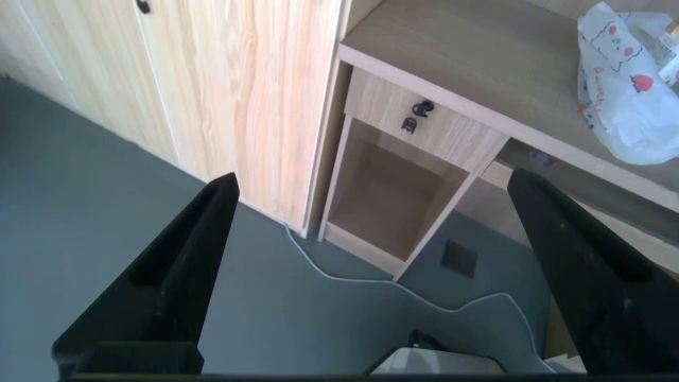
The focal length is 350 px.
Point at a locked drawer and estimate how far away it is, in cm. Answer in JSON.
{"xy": [456, 138], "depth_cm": 62.0}
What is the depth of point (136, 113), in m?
1.010
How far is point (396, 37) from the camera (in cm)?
61.5
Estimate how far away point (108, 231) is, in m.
1.076
